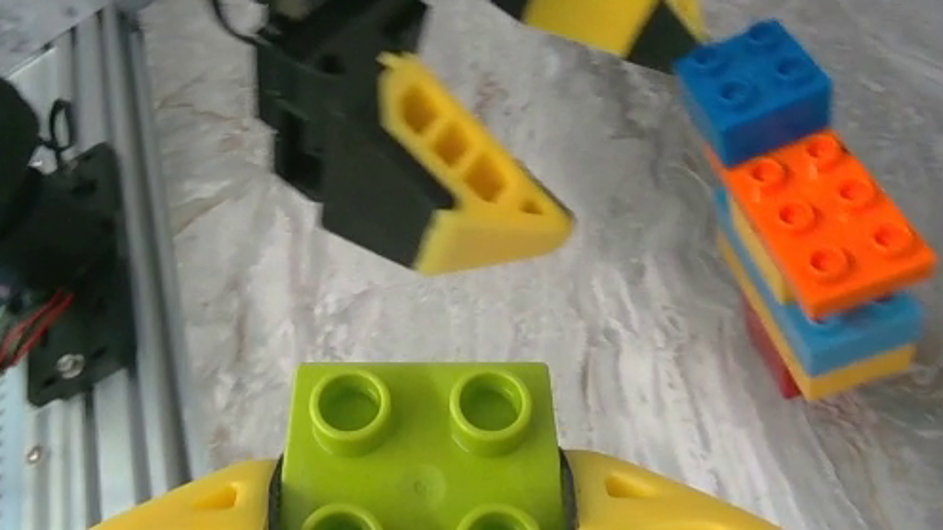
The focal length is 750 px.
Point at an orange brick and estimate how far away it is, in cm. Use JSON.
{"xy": [844, 244], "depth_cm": 19.2}
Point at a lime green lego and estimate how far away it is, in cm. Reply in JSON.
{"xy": [420, 511], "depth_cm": 7.9}
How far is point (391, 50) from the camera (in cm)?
17.9
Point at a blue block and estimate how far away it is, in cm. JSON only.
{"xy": [755, 92], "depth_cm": 20.5}
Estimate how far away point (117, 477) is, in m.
0.38
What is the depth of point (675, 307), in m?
0.31
